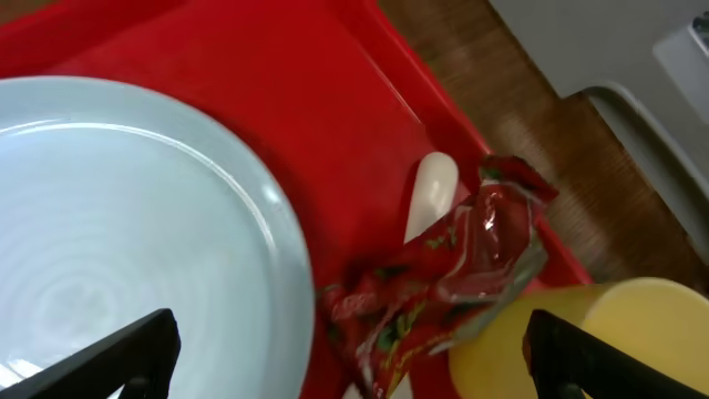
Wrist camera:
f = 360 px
(1) If a loop walks image rows from top to bottom, which of the white spoon at pixel <430, 191> or the yellow cup at pixel <654, 327> does it hit last?
Solution: the yellow cup
(2) If the arm must stay on the far side of the white spoon at pixel <430, 191> from the yellow cup at pixel <654, 327>, which side of the white spoon at pixel <430, 191> should it be on, left or right?
Solution: left
(3) Where, left or right, would the light blue plate at pixel <122, 222> be in a top-bottom flipped copy of the picture?
Solution: left
(4) Seen from the camera, does reaching the yellow cup at pixel <654, 327> from its right put the hand between the white spoon at pixel <430, 191> and the yellow cup at pixel <654, 327>?
Solution: no
